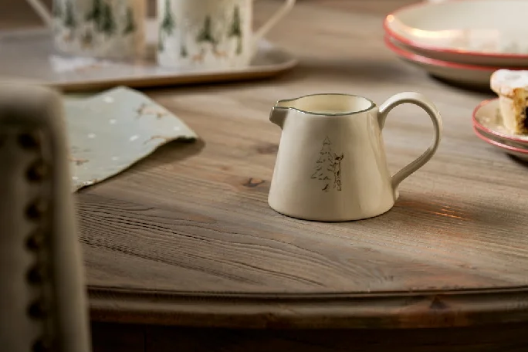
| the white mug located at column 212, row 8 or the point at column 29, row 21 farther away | the point at column 29, row 21 |
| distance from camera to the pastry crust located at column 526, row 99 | 4 ft |
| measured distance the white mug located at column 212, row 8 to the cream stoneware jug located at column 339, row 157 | 1 ft |
